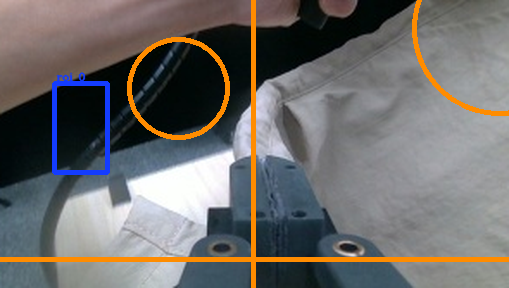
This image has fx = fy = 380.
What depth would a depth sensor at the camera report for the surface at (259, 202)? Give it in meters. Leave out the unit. 0.086
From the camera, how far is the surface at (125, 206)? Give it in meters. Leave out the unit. 0.386
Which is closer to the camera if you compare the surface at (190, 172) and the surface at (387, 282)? surface at (387, 282)
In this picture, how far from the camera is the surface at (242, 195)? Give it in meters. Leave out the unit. 0.089
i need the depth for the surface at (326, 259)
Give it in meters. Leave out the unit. 0.068
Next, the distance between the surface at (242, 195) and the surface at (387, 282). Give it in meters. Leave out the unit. 0.038
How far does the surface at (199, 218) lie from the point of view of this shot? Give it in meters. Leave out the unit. 0.371
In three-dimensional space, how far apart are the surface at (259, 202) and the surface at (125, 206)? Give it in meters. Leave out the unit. 0.334
